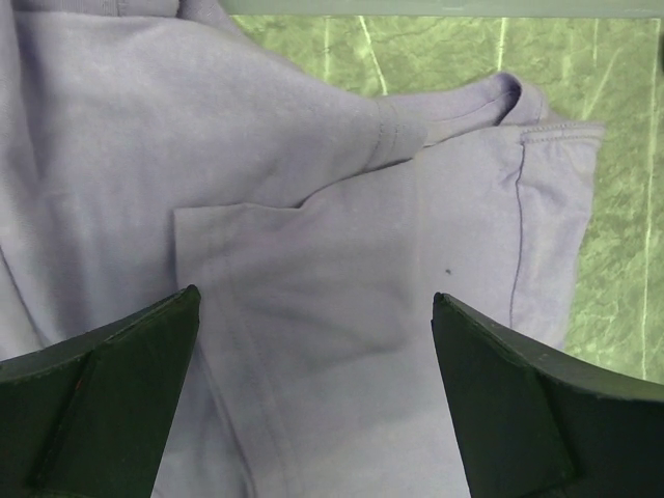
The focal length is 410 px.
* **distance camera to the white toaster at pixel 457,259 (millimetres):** not found
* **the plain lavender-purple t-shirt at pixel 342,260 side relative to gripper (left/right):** right
